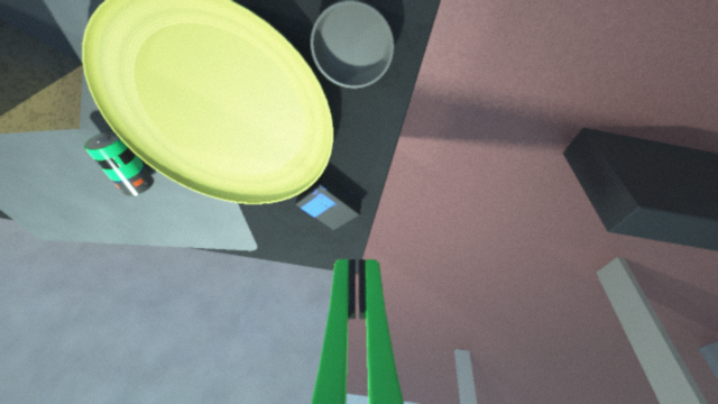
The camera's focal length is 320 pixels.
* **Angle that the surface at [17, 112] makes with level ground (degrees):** 90 deg
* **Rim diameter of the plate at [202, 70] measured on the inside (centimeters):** 20.3 centimetres
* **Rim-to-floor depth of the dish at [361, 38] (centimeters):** 1.3 centimetres
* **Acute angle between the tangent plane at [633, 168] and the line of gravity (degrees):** 0 deg
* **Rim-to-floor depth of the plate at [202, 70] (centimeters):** 1.6 centimetres
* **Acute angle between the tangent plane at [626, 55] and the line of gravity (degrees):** 90 deg
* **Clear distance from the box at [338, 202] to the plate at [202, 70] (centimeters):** 0.6 centimetres
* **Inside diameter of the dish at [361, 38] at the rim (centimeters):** 5.5 centimetres
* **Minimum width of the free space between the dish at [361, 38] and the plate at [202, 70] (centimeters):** 0.5 centimetres
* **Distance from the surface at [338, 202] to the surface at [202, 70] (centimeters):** 17.0 centimetres
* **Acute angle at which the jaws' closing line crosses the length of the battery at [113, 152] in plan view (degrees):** 86 deg
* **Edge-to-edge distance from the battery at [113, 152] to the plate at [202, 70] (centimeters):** 0.8 centimetres
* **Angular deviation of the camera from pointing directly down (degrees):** 47 deg
